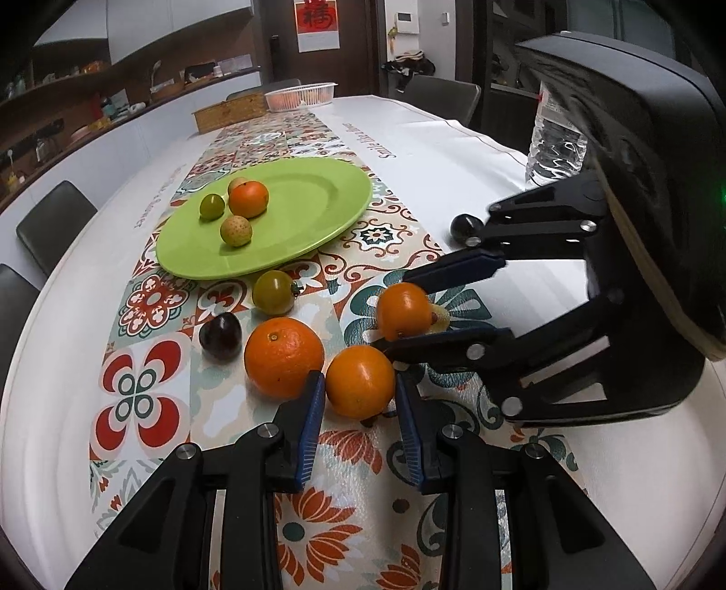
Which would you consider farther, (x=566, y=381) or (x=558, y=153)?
(x=558, y=153)

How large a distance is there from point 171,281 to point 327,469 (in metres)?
0.202

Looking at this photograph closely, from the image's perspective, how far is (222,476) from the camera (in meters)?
0.061

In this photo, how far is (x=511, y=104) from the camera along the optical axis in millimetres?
1436

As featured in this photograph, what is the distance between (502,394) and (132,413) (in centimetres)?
20.4

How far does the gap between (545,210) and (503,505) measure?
143mm

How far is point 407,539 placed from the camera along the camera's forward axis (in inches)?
3.46

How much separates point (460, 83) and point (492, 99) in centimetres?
141.2

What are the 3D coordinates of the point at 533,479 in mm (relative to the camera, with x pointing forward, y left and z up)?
(52, -45, -45)

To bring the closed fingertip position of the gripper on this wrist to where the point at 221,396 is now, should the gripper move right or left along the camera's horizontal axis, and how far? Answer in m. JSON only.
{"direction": "left", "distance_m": 0.077}

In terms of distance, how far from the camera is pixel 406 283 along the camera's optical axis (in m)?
0.142

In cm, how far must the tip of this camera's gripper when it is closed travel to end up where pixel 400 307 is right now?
4.0

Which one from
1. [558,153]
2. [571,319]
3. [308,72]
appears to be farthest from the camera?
[308,72]

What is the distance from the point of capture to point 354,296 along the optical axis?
180mm

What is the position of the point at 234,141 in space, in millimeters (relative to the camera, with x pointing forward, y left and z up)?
(525, 295, 394)

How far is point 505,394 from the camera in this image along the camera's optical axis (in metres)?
0.086

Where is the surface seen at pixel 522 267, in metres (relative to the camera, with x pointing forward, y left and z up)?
(0.192, -0.128, 0.033)

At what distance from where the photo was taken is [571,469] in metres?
0.095

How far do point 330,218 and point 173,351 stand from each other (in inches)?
6.17

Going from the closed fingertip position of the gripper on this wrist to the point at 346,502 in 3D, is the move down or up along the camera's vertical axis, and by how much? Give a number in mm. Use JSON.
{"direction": "down", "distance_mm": 50}

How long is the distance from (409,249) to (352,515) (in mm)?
180

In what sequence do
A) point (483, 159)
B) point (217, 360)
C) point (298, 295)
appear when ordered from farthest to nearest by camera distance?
point (483, 159) > point (298, 295) > point (217, 360)

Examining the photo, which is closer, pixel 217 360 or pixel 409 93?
pixel 217 360

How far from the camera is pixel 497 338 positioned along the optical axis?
99 mm

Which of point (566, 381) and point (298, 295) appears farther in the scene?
point (298, 295)

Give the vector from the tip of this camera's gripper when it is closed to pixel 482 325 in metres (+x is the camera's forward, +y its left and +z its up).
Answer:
(0.029, -0.075, 0.024)

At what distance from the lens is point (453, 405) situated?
0.128 metres
